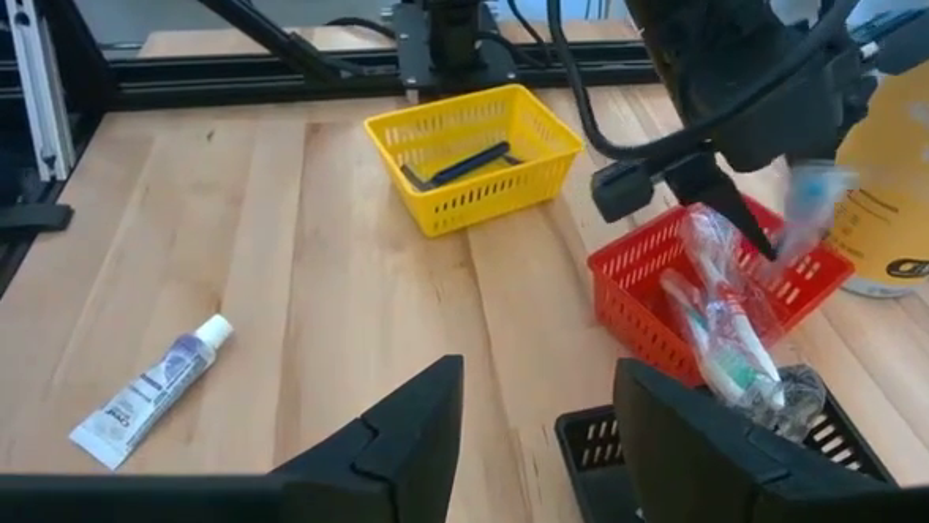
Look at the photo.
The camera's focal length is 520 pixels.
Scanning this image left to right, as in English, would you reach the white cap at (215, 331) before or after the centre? before
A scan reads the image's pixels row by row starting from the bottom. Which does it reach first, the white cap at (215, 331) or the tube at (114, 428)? the tube
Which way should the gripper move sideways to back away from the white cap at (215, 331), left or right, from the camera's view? right
